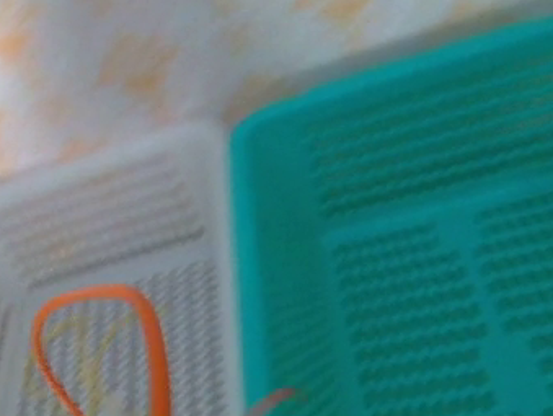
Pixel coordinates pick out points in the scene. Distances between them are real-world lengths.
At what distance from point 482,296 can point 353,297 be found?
0.081m

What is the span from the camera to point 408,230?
47.0 cm

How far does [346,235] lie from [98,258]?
0.675ft

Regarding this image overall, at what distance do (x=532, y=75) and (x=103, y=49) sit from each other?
27.7cm

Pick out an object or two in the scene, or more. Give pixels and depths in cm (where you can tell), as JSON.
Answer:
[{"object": "thin orange cable", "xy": [160, 385]}, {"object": "teal basket", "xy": [473, 336], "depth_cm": 40.1}]

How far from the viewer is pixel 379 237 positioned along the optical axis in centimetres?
47.3

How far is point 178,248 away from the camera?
20.37 inches

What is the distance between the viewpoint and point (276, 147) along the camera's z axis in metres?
0.442

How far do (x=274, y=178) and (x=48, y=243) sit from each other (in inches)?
8.18

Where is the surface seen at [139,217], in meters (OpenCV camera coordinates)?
(-0.110, 0.008, 0.504)

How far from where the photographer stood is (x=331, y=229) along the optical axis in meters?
0.482

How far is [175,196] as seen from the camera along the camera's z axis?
0.495 meters

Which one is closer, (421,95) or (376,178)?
(421,95)

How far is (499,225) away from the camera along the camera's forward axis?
17.79 inches

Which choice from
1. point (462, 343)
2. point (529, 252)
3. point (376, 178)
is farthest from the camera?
point (376, 178)

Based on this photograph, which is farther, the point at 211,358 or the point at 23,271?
the point at 23,271

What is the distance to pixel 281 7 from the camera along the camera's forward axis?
1.401ft

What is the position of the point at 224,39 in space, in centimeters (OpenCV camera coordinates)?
(-3.6, -11.2, 43.8)
